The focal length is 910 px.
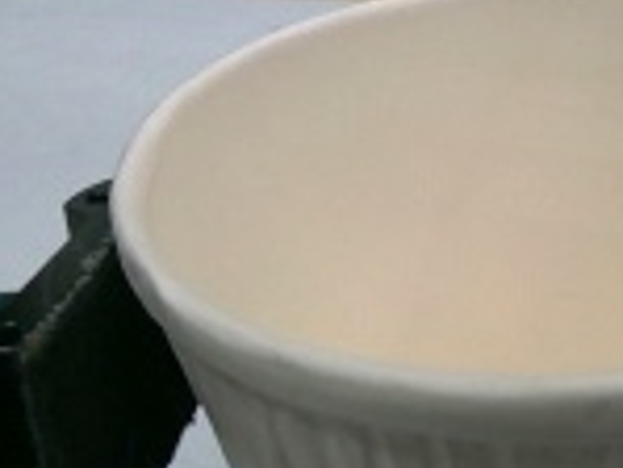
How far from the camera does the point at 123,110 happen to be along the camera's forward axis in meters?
0.326

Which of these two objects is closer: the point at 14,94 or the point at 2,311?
the point at 2,311

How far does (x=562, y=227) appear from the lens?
0.103m

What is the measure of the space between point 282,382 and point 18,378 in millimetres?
26

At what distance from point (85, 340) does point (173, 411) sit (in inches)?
0.78

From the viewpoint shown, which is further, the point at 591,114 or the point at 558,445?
the point at 591,114

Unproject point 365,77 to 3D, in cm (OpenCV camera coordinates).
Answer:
(0.6, -1.7, 9.9)

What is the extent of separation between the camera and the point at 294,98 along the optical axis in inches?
3.83

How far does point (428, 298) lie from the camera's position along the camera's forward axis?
0.341ft

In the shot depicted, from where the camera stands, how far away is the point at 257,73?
0.096m

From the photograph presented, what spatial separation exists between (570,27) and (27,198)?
22.2 centimetres

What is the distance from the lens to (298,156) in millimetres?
97

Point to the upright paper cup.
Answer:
(579, 378)

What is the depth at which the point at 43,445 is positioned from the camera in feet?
0.253

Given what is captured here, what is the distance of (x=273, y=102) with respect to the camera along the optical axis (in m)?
0.096

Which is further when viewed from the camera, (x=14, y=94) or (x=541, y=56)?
(x=14, y=94)

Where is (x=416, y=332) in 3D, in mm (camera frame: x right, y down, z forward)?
(12, 11, 104)

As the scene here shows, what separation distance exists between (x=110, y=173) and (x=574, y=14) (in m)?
0.212
